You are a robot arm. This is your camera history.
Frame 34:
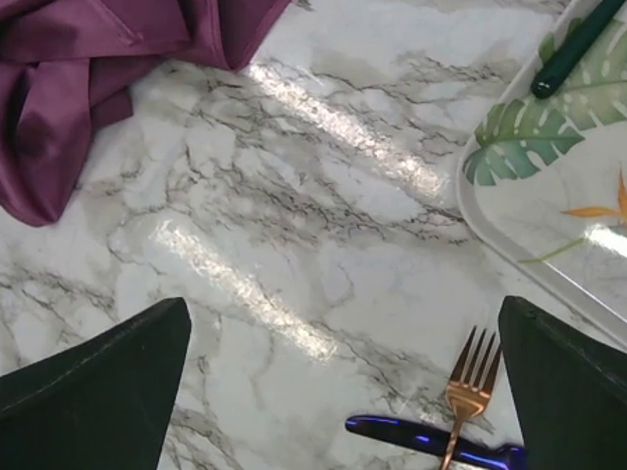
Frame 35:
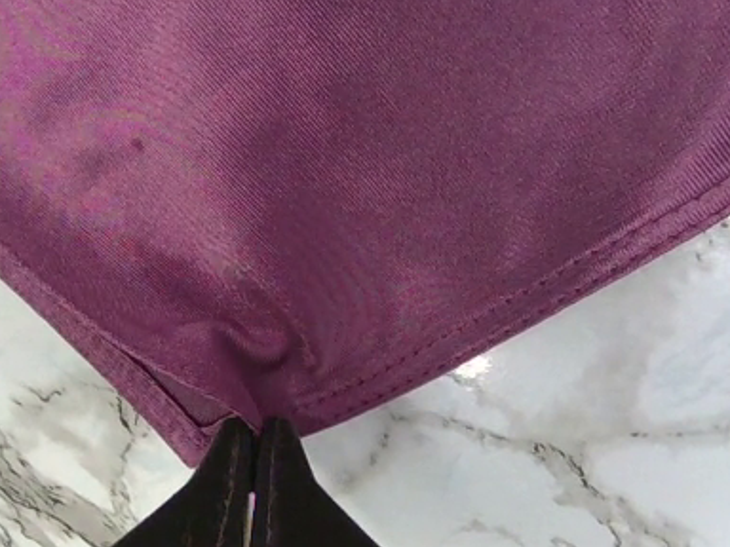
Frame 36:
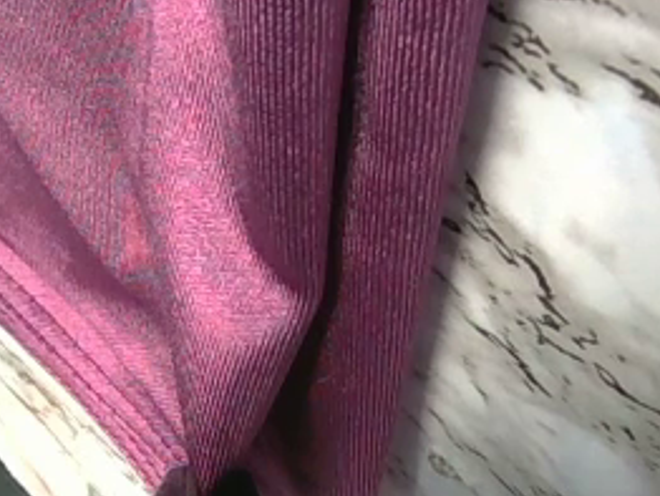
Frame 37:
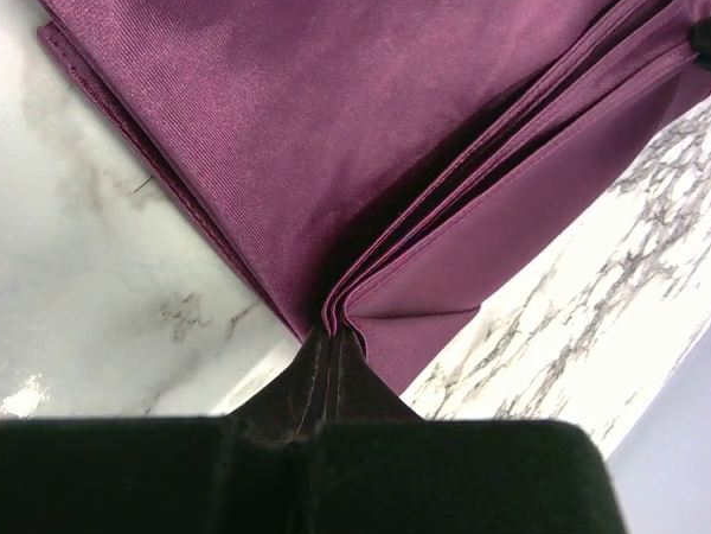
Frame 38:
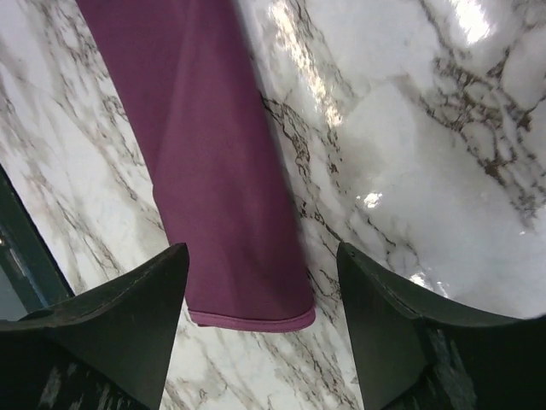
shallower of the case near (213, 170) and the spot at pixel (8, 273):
case near (213, 170)
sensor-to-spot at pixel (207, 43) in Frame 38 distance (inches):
5.8
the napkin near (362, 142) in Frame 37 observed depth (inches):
5.8
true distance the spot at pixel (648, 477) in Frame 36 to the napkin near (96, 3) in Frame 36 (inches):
3.1
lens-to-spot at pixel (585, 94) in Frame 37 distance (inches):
7.1
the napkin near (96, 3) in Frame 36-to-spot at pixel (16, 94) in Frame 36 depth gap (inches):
0.9
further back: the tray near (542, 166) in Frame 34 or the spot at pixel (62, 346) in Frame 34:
spot at pixel (62, 346) in Frame 34
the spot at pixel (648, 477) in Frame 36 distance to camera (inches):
3.7
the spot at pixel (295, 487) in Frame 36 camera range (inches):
5.1
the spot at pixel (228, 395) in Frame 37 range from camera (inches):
6.3
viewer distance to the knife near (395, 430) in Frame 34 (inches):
13.6
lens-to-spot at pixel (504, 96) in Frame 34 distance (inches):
12.7
